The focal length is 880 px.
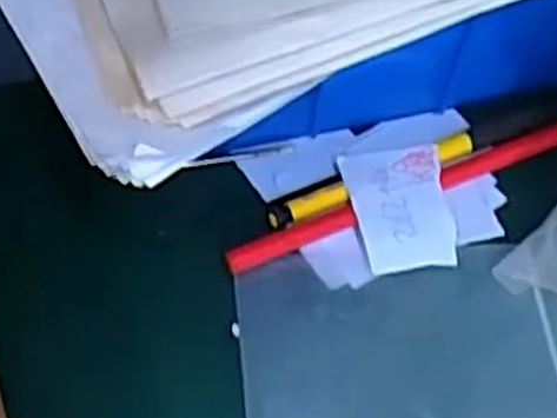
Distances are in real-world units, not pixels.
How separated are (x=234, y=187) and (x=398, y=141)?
7.0 centimetres

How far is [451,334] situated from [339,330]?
41 millimetres

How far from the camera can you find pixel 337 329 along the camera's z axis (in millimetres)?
327

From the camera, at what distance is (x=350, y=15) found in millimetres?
255

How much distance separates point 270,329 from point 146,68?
116mm

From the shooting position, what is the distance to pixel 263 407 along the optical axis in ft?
1.01

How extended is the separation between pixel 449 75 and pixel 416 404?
129 millimetres

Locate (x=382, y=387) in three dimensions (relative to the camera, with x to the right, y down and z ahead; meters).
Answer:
(0.036, 0.064, 0.318)

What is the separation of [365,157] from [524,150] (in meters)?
0.07

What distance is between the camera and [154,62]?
252mm

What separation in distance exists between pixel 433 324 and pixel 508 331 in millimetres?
28

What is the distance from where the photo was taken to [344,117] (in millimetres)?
367

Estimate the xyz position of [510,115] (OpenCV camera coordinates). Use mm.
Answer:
(95, -38, 373)

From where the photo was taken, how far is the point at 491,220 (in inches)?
13.98

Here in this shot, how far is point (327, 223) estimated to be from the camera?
0.35 metres

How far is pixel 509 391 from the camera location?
322 mm

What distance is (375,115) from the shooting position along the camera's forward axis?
1.226ft

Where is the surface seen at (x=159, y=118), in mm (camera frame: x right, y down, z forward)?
(-34, -26, 250)
